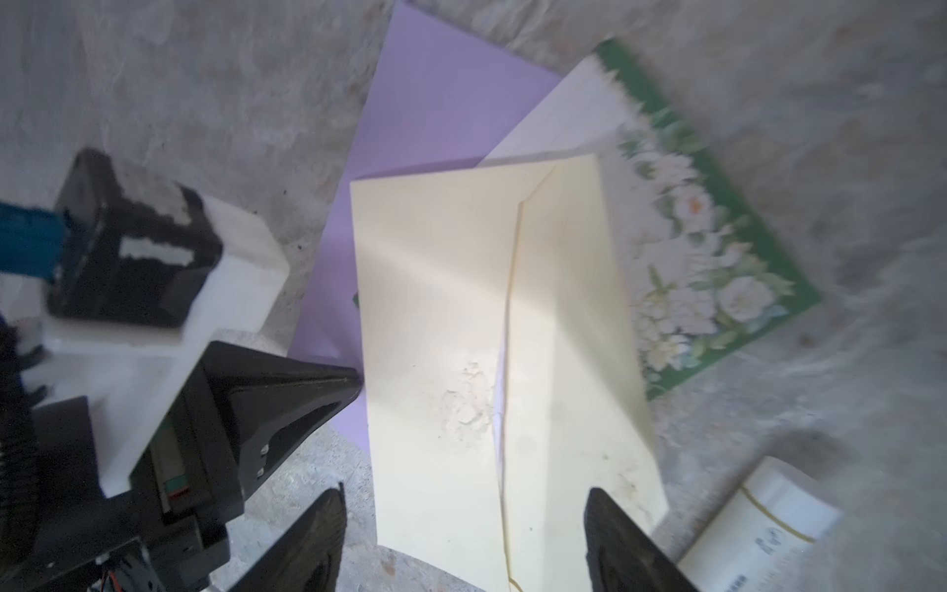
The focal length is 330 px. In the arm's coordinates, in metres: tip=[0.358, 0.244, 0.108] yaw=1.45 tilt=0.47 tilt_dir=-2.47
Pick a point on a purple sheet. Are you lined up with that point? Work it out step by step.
Purple sheet: at (435, 102)
Going straight down, the gripper lands at: (506, 402)
Gap right in the picture ≈ -0.037 m
Gap up in the picture ≈ 0.139 m
Picture right, in the arm's axes = (cos(yaw), sin(yaw)) = (cos(1.45), sin(1.45)) = (0.121, 0.993)
Picture up, in the arm's axes = (-sin(yaw), cos(yaw)) = (-0.993, 0.121)
Move = gap right × picture right + gap up × picture up = -0.037 × (0.121, 0.993) + 0.139 × (-0.993, 0.121) = (-0.143, -0.020) m
Goal = tip + move = (0.358, 0.244) + (-0.143, -0.020) = (0.215, 0.224) m
Length of the move = √((-0.143)² + (-0.020)²) = 0.144 m
Lined up (within 0.02 m)? 0.144 ≥ 0.02, so no
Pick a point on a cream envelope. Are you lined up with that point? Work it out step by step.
Cream envelope: at (435, 307)
Going straight down, the gripper lands at: (506, 402)
Gap right in the picture ≈ -0.038 m
Gap up in the picture ≈ 0.044 m
Picture right, in the arm's axes = (cos(yaw), sin(yaw)) = (cos(1.45), sin(1.45)) = (0.121, 0.993)
Picture up, in the arm's axes = (-sin(yaw), cos(yaw)) = (-0.993, 0.121)
Move = gap right × picture right + gap up × picture up = -0.038 × (0.121, 0.993) + 0.044 × (-0.993, 0.121) = (-0.048, -0.032) m
Goal = tip + move = (0.358, 0.244) + (-0.048, -0.032) = (0.310, 0.212) m
Length of the move = √((-0.048)² + (-0.032)²) = 0.058 m
Lined up (within 0.02 m)? 0.058 ≥ 0.02, so no
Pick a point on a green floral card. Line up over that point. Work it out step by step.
Green floral card: at (706, 230)
Going straight down, the gripper lands at: (506, 402)
Gap right in the picture ≈ 0.078 m
Gap up in the picture ≈ 0.077 m
Picture right, in the arm's axes = (cos(yaw), sin(yaw)) = (cos(1.45), sin(1.45)) = (0.121, 0.993)
Picture up, in the arm's axes = (-sin(yaw), cos(yaw)) = (-0.993, 0.121)
Move = gap right × picture right + gap up × picture up = 0.078 × (0.121, 0.993) + 0.077 × (-0.993, 0.121) = (-0.067, 0.087) m
Goal = tip + move = (0.358, 0.244) + (-0.067, 0.087) = (0.291, 0.331) m
Length of the move = √((-0.067)² + 0.087²) = 0.110 m
Lined up already (within 0.02 m)? 0.110 ≥ 0.02, so no
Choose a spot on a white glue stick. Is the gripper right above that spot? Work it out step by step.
White glue stick: at (768, 524)
Going straight down, the gripper lands at: (506, 402)
Gap right in the picture ≈ 0.115 m
Gap up in the picture ≈ -0.040 m
Picture right, in the arm's axes = (cos(yaw), sin(yaw)) = (cos(1.45), sin(1.45)) = (0.121, 0.993)
Picture up, in the arm's axes = (-sin(yaw), cos(yaw)) = (-0.993, 0.121)
Move = gap right × picture right + gap up × picture up = 0.115 × (0.121, 0.993) + (-0.040) × (-0.993, 0.121) = (0.054, 0.109) m
Goal = tip + move = (0.358, 0.244) + (0.054, 0.109) = (0.412, 0.353) m
Length of the move = √(0.054² + 0.109²) = 0.122 m
Lined up (within 0.02 m)? 0.122 ≥ 0.02, so no
